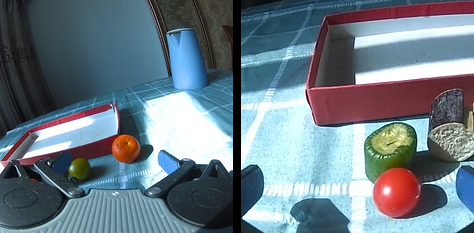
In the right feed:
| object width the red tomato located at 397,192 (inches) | 1.0 |
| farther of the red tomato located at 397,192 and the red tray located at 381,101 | red tray |
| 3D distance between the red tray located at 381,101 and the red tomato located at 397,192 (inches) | 3.5 |
